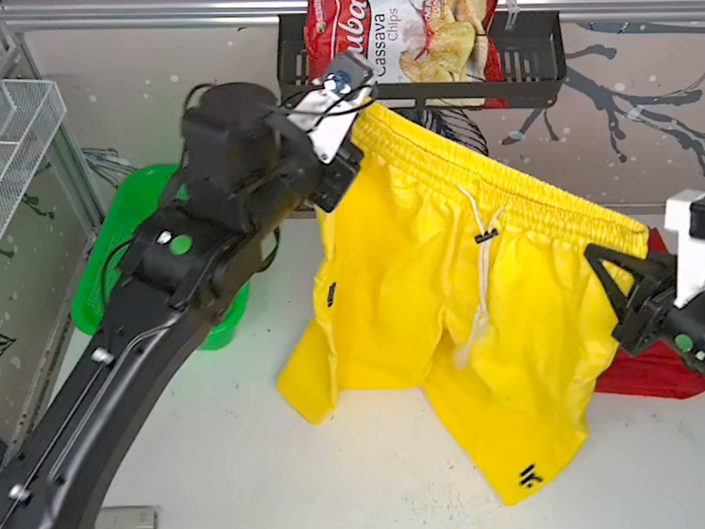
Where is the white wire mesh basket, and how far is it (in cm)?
(9, 125), 92.9 cm
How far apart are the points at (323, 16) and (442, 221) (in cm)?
37.4
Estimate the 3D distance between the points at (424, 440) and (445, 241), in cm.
35.6
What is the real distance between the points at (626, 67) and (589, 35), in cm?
10.2
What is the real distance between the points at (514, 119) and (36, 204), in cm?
83.3
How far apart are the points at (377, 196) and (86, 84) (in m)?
0.606
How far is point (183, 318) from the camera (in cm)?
44.8
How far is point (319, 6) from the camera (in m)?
0.890
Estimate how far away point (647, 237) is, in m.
0.574
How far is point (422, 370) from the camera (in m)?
0.930
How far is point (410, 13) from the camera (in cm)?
87.0
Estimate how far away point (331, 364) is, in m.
0.880
